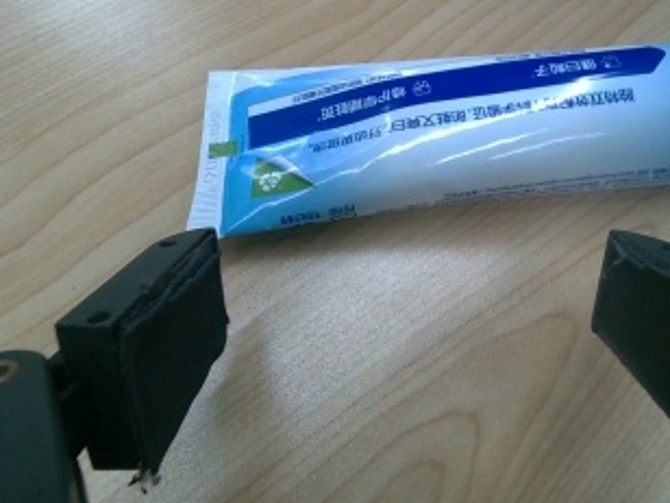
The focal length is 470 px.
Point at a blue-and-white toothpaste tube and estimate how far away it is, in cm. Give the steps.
Position in the image: (346, 140)
Opposite edges: (510, 58), (520, 195)
Size in pixels = sqrt((520 - 510)**2 + (195 - 58)**2) = 137 px
Actual size ~ 3.5 cm
Distance from the camera = focal length * actual size / size in pixels = 470 * 3.5 / 137 = 12.0 cm
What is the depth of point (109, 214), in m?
0.130
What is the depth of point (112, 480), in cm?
10.3
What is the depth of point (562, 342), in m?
0.120
